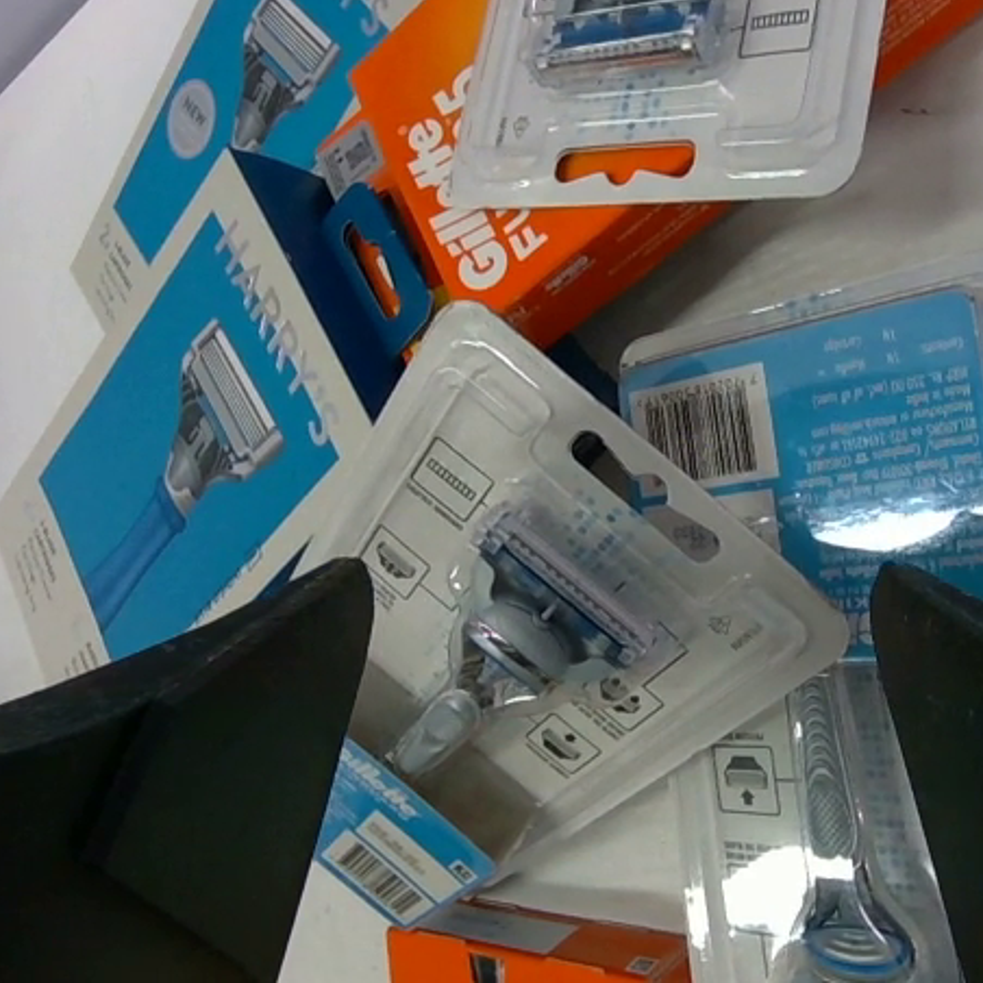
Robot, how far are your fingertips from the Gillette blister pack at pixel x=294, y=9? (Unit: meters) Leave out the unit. 0.239
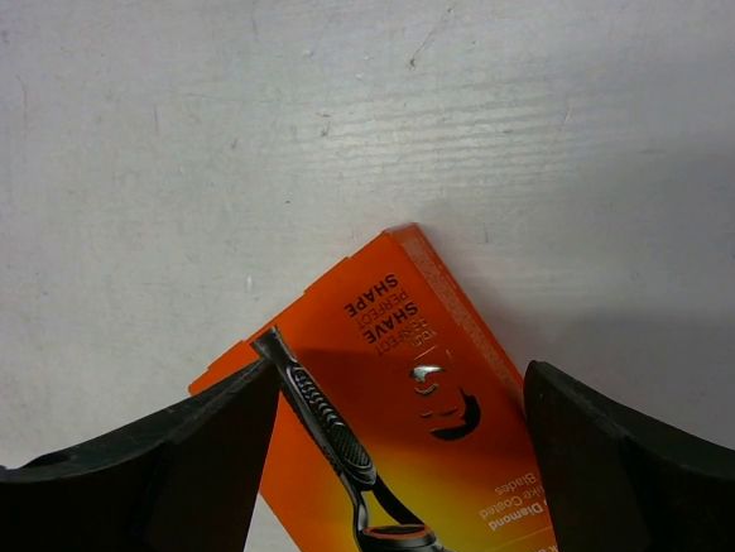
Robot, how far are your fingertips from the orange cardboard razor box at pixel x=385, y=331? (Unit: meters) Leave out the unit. 0.011
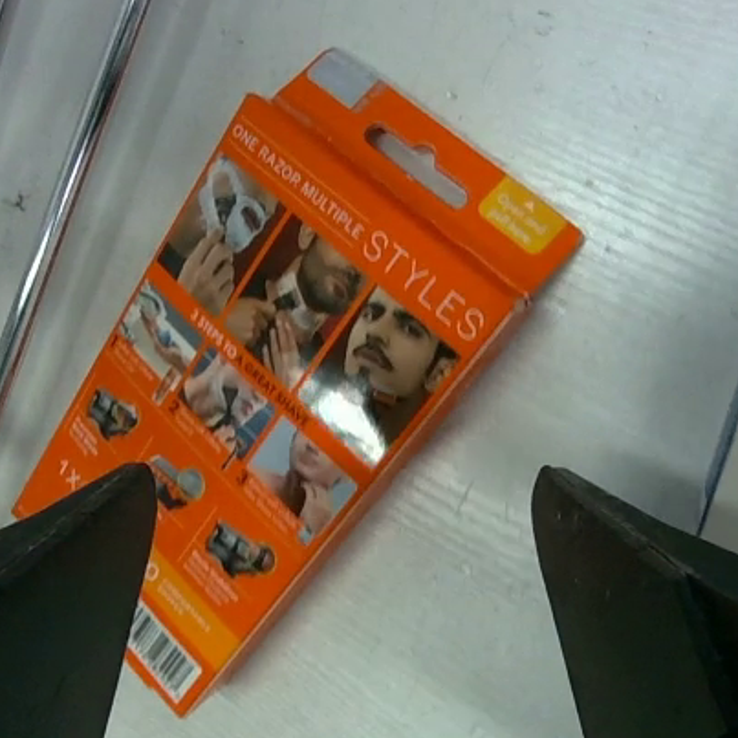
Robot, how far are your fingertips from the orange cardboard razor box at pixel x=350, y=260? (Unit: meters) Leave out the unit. 0.059
